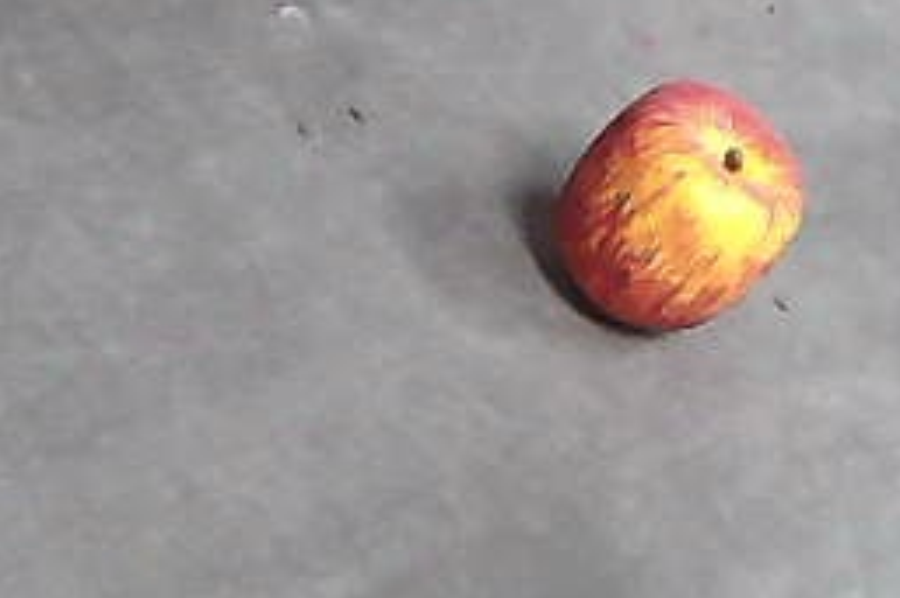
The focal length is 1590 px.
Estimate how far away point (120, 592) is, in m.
0.383
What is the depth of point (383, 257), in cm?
49.1
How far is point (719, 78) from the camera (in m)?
0.636
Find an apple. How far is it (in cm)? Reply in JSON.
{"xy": [681, 204], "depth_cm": 47.5}
